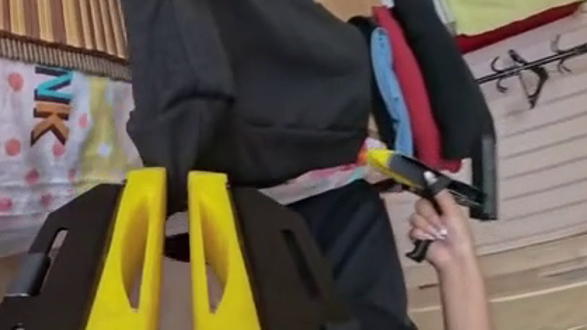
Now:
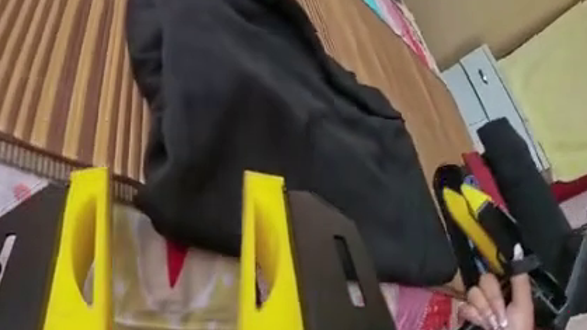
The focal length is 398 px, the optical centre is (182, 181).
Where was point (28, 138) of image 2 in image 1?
[9, 28]
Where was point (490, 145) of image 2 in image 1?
[399, 0]
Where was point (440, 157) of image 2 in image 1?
[350, 9]
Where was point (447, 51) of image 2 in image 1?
out of view
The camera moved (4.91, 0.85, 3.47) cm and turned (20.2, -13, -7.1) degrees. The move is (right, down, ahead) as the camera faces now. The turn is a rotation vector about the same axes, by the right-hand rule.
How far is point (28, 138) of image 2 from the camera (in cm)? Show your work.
Same point in image 1: (9, 28)
Lens distortion: too large to triangulate
Estimated depth ~ 23.3 cm
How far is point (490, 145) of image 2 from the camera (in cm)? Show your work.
Same point in image 1: (399, 0)
Lens distortion: too large to triangulate
Estimated depth ~ 77.3 cm
